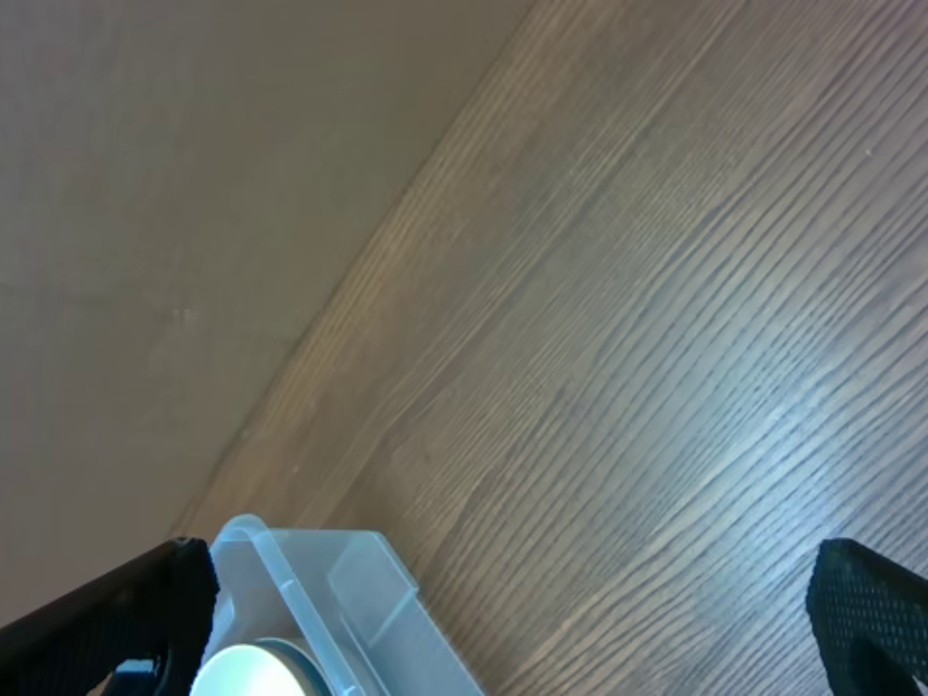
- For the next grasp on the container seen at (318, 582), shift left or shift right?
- left
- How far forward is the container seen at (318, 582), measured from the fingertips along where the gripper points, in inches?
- 10.1 inches
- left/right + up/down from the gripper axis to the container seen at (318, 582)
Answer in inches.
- 5.2 inches left / 10.3 inches down
